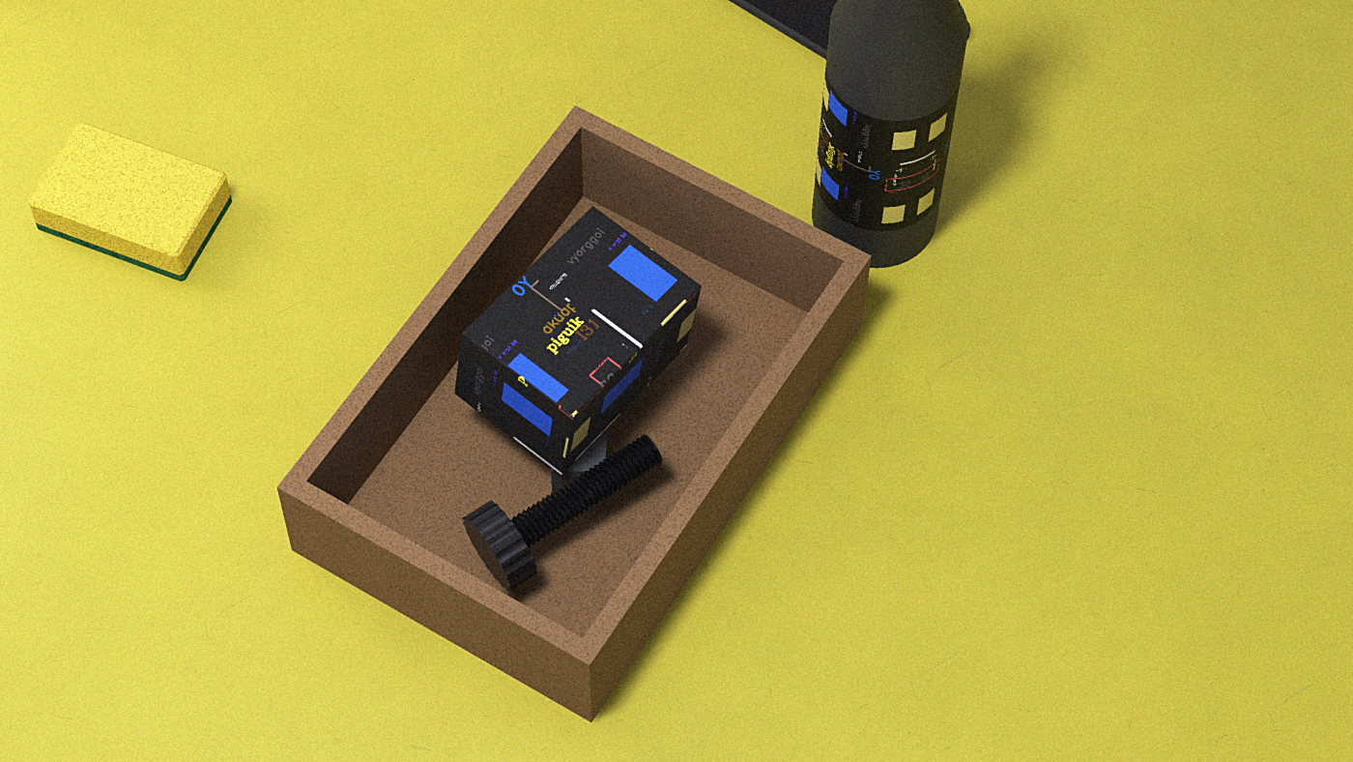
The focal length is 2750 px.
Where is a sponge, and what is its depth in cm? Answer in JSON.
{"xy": [130, 201], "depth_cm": 163.6}
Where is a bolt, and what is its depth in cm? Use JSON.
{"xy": [552, 512], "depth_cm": 151.8}
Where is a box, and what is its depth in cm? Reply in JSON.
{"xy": [576, 339], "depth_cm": 150.5}
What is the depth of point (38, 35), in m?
1.734
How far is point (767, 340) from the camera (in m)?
1.623
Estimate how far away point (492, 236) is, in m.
1.572
